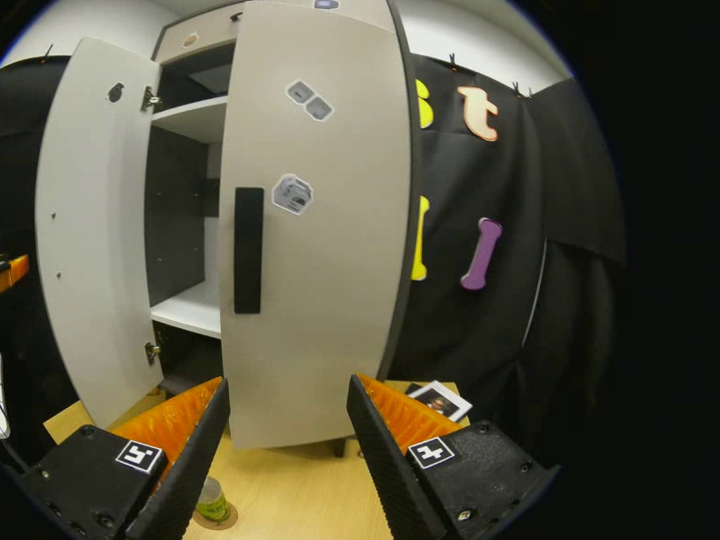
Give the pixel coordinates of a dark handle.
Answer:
[247, 250]

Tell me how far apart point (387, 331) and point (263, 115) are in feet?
1.230

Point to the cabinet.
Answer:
[193,115]

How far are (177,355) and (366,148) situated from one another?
2.111 ft

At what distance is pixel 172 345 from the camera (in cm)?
50.4

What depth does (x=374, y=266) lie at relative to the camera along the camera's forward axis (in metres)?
0.375

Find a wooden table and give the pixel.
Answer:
(297, 502)

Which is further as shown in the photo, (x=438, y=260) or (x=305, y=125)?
(x=438, y=260)

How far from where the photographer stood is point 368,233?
1.185 feet

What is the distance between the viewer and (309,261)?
33.1 cm

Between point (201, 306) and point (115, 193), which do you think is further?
point (201, 306)

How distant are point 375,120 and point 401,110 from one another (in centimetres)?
5.3

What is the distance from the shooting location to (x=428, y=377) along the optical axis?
108.3cm

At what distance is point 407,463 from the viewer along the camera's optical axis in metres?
0.070

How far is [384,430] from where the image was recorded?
0.093m

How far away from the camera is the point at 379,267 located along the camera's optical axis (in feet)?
1.240

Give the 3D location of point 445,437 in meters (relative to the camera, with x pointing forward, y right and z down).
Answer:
(0.079, 0.039, 0.068)

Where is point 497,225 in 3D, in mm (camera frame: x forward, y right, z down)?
(946, 562, -202)

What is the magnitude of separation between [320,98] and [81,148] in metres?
0.357

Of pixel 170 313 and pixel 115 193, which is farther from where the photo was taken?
pixel 170 313

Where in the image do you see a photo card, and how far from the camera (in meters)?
(440, 400), 0.601 meters

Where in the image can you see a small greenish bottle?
(212, 500)
